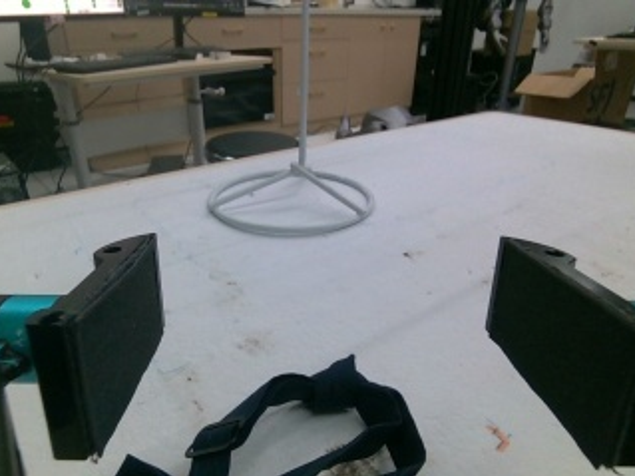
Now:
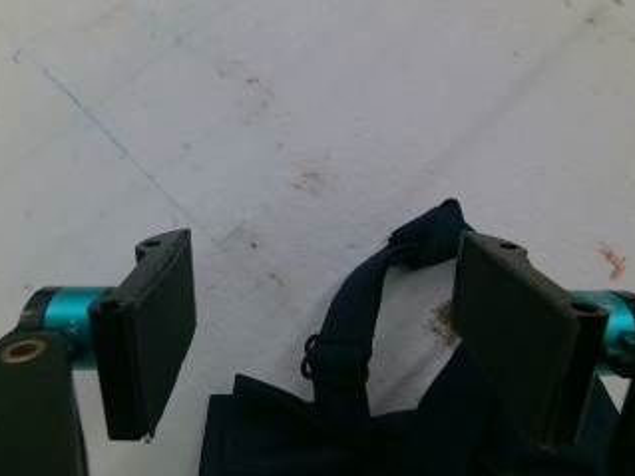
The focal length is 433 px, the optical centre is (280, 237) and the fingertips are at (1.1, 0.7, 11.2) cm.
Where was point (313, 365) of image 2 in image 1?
[195, 447]
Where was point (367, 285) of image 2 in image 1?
[261, 393]
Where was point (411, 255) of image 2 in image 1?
[307, 386]
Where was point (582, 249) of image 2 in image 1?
[470, 423]
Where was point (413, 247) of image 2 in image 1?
[309, 378]
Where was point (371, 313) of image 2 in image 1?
[255, 407]
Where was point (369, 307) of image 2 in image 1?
[255, 404]
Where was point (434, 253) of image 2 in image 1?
[328, 390]
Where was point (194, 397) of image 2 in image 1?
out of view
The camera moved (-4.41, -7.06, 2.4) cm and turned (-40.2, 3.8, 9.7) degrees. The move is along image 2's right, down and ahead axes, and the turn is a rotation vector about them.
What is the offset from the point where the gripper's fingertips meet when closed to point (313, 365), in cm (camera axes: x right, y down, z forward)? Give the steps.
In image 1: (195, 447)
Lens distortion: small
Corrected for the turn = (195, 447) rotated by (40.2, -3.8, -9.7) degrees = (181, 141)
Shift in y = 141 - 365 = -224 px
Pixels from centre = 141 - 237 = -96 px
Depth = (focal length × move down - pixels from centre × move ahead) / shift = (433 × (-7.06) - (-96) × 2.4) / (-224) = (-3056.98 - (-230.4)) / (-224) = -2826.58 / (-224) = 12.6 cm
Right of the camera = (x - centre x) × depth / focal length = (313 - 280) × 12.6 / 433 = 1.0 cm
Down from the camera = (y - centre y) × depth / focal length = (365 - 237) × 12.6 / 433 = 3.7 cm
From the fingertips = (right, down, depth) - fingertips = (1.0, 3.7, 12.6) - (1.1, 0.7, 11.2) = (-0.1, 3.0, 1.4) cm
Is that point where the fingertips would close? no
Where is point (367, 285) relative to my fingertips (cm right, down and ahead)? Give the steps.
In image 1: (261, 393)
Lens distortion: small
Corrected for the turn = (261, 393) rotated by (40.2, -3.8, -9.7) degrees = (231, 81)
Shift in y = 81 - 285 = -204 px
Pixels from centre = 81 - 237 = -156 px
Depth = (focal length × move down - pixels from centre × move ahead) / shift = (433 × (-7.06) - (-156) × 2.4) / (-204) = (-3056.98 - (-374.4)) / (-204) = -2682.58 / (-204) = 13.1 cm
Right of the camera = (x - centre x) × depth / focal length = (367 - 280) × 13.1 / 433 = 2.6 cm
Down from the camera = (y - centre y) × depth / focal length = (285 - 237) × 13.1 / 433 = 1.5 cm
From the fingertips = (right, down, depth) - fingertips = (2.6, 1.5, 13.1) - (1.1, 0.7, 11.2) = (1.5, 0.8, 1.9) cm
Is that point where the fingertips would close? no
